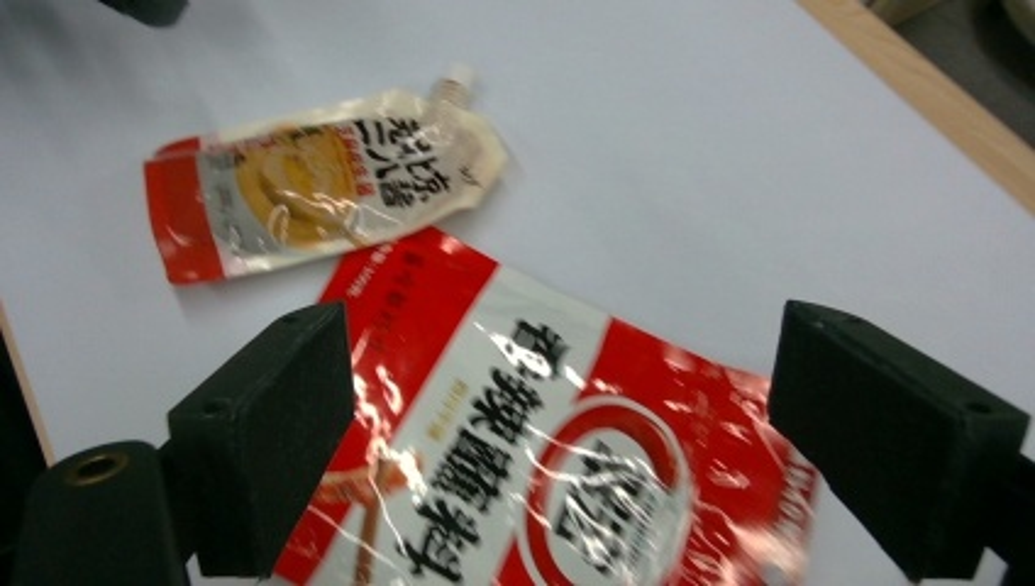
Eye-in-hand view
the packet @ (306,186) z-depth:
23.8 centimeters
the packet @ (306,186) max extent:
16.0 centimeters
